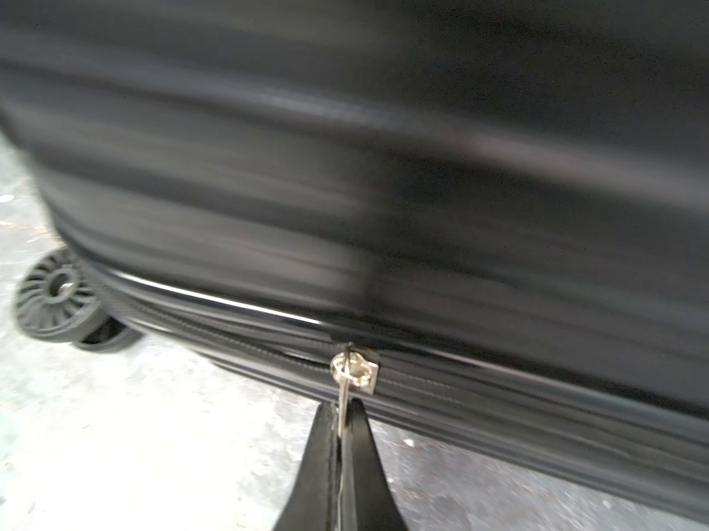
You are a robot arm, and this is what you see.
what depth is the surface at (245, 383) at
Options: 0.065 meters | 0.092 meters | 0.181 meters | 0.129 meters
0.181 meters

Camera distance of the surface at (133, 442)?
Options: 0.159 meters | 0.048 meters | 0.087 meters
0.159 meters

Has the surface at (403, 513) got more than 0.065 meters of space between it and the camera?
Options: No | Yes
Yes

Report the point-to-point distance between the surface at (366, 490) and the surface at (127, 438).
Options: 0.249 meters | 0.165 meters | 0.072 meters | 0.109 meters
0.165 meters

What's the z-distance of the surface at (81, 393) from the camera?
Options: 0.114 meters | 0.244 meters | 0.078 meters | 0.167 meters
0.167 meters

